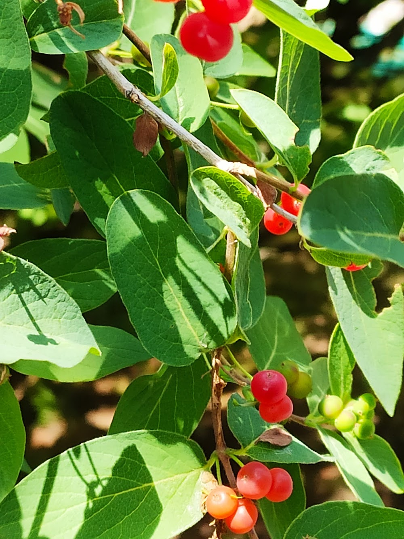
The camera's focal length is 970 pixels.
Operator: What's the depth to the brown dried bract at (145,134)? Tell me briefly.
Robot: Depth: 205 millimeters.
Operator: Next, the distance between the brown stem at (218,417) and the green leaf at (167,279). Answer in a sentence.
Robot: It's about 36 millimeters.
Operator: I'd like to know the distance between the brown dried bract at (145,134) and the surface at (79,130). Answer in a sentence.
Robot: It's about 15 millimeters.
Operator: Depth of the brown stem at (218,417) from the viewer? Tell me briefly.
Robot: Looks like 219 millimeters.
